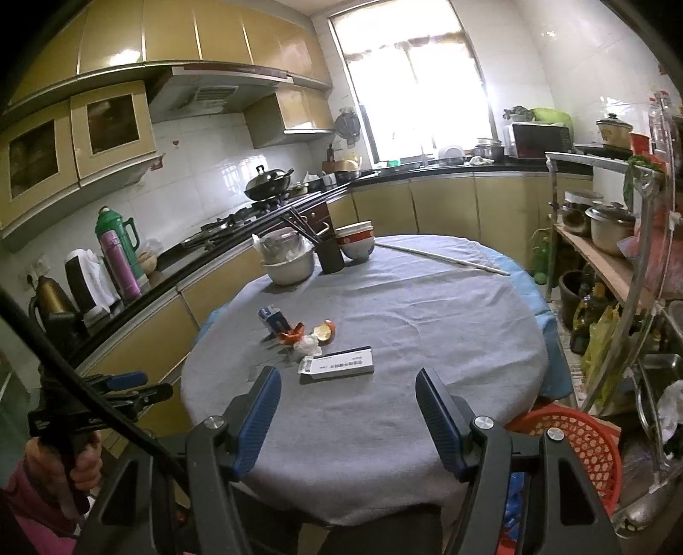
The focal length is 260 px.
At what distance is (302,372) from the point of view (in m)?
0.411

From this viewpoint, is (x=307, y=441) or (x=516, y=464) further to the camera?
(x=307, y=441)

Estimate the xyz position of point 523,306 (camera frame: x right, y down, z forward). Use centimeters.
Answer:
(32.3, 1.0, 39.9)

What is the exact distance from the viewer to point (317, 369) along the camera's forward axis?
1.362 feet

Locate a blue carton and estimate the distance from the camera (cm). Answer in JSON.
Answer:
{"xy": [273, 319], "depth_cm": 50.7}

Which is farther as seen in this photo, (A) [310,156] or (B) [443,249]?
(A) [310,156]

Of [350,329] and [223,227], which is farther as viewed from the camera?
[223,227]

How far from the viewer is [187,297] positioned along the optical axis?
757 mm

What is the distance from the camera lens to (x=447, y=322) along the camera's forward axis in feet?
1.499

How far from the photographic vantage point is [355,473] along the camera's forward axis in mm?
260

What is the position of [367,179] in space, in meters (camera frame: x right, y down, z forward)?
(0.149, -0.832, 1.662)

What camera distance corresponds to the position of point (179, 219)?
3.903ft

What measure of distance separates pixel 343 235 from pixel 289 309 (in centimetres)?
27.6

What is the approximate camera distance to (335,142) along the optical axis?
81.28 inches

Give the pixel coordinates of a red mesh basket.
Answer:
(572, 444)

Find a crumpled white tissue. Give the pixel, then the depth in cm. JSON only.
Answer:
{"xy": [310, 344], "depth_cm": 45.4}

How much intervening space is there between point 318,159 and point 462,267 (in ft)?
6.835

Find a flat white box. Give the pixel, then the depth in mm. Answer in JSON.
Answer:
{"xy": [340, 362], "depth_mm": 418}

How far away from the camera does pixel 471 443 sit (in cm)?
7.1

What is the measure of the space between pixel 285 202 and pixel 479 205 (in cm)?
119.4

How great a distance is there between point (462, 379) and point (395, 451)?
5.43 inches
